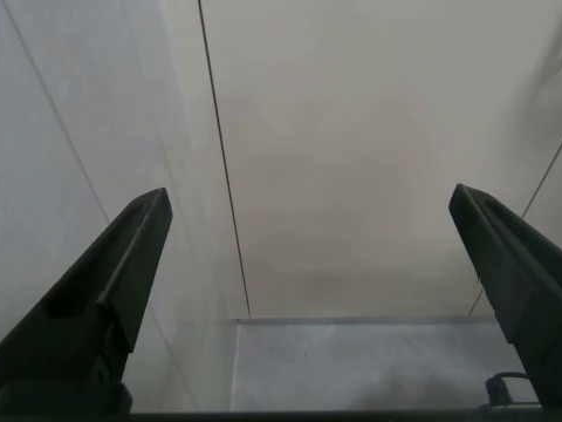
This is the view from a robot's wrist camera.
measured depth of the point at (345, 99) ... 382 millimetres
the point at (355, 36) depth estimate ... 341 millimetres
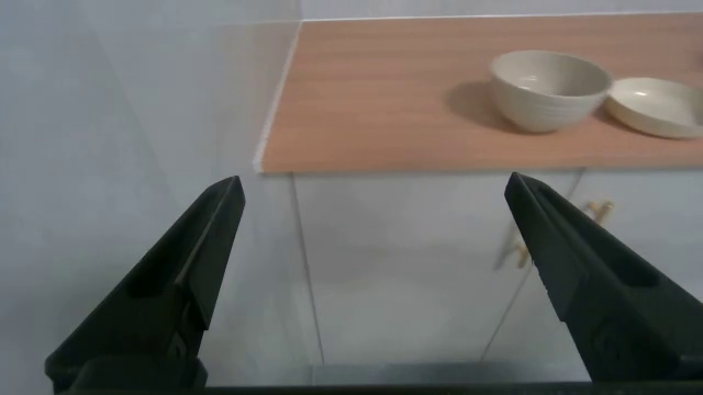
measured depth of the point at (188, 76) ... 251 millimetres
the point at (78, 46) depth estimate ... 154 millimetres
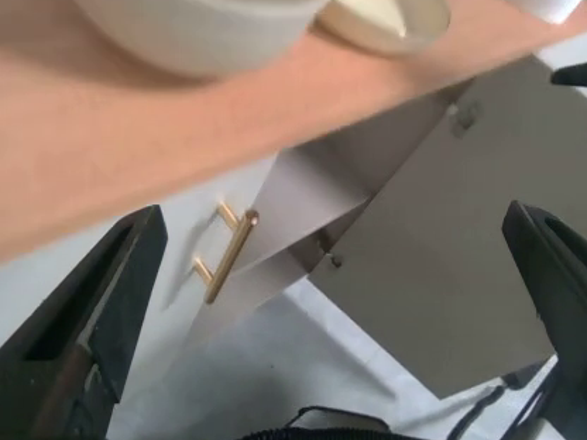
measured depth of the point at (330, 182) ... 799 millimetres
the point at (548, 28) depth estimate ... 564 millimetres
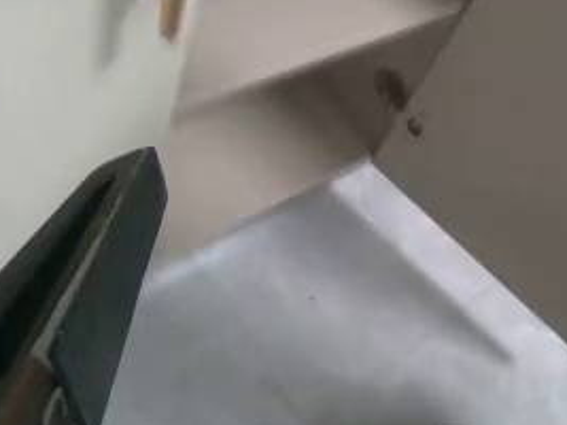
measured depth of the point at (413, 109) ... 866 millimetres
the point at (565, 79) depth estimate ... 692 millimetres
